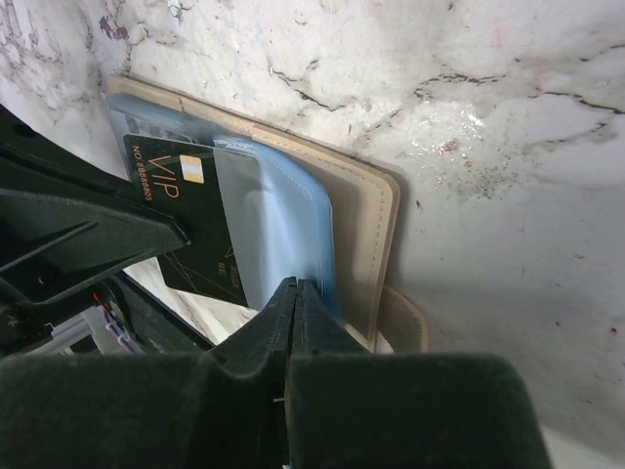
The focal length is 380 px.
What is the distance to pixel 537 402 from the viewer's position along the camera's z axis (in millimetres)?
109

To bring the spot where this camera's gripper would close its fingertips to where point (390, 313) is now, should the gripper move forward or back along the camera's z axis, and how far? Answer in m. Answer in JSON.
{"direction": "back", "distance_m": 0.018}

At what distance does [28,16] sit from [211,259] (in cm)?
19.5

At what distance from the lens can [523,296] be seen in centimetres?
9.6

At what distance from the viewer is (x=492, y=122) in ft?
0.268

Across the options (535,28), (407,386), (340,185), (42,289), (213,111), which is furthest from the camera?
(42,289)

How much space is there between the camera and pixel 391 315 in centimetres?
13.1

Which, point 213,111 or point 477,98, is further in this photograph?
point 213,111

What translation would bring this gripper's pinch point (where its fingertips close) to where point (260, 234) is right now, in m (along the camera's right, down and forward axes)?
(-0.016, -0.020, 0.003)

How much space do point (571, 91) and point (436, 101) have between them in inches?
1.06

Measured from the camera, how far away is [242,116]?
0.137 metres

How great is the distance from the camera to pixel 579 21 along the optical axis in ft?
0.213

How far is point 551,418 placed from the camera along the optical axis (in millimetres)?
108

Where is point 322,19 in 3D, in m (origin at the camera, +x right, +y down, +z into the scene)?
(0.002, -0.056, 0.097)

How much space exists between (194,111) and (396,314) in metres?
0.110

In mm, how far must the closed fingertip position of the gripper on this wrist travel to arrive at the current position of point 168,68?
104

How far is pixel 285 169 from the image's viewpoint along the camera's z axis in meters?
0.124

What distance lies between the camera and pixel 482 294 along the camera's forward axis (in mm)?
104

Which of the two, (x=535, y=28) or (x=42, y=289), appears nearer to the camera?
(x=535, y=28)

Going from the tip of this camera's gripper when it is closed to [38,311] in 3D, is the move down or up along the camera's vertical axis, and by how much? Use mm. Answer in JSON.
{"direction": "down", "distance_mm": 65}

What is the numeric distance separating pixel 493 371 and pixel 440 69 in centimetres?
7.2

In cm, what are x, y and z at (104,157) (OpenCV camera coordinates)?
(-14.3, -5.4, 25.6)

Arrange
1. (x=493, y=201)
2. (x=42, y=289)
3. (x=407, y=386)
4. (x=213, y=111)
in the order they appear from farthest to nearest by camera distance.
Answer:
(x=42, y=289) > (x=213, y=111) > (x=493, y=201) > (x=407, y=386)

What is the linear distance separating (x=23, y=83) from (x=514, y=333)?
37.5 centimetres

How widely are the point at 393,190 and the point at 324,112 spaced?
0.031m

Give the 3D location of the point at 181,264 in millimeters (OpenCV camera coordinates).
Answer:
(-66, 13, 187)

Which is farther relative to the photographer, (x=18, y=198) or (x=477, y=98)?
(x=18, y=198)
